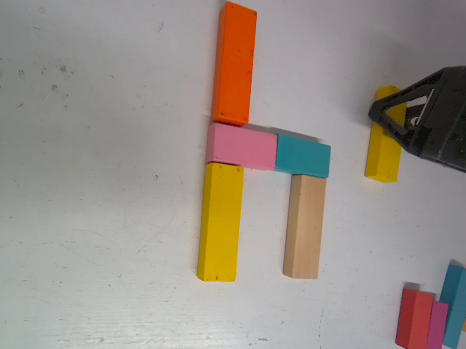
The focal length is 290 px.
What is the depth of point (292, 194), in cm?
26.6
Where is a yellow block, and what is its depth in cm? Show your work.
Pixel: (222, 176)
Edges: (201, 221), (239, 224)
Apparent size = sqrt((239 - 201)^2 + (224 - 221)^2) = 38 px
Actual size: about 3.2 cm
Distance from the camera = focal length * actual size / apparent size = 290 * 3.2 / 38 = 24.4 cm
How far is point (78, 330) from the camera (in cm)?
21.2
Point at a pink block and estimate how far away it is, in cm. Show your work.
Pixel: (236, 146)
Edges: (207, 142), (276, 151)
Apparent size = sqrt((276 - 207)^2 + (151 - 142)^2) = 70 px
Actual size: about 6.0 cm
Distance from the camera = focal length * actual size / apparent size = 290 * 6.0 / 70 = 24.9 cm
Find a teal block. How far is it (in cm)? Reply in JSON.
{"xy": [302, 157], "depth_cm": 25.5}
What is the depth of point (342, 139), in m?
0.288
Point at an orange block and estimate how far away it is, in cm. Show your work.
Pixel: (236, 22)
Edges: (229, 123), (238, 5)
Apparent size = sqrt((238 - 229)^2 + (123 - 5)^2) = 118 px
Actual size: about 9.0 cm
Distance from the camera = focal length * actual size / apparent size = 290 * 9.0 / 118 = 22.1 cm
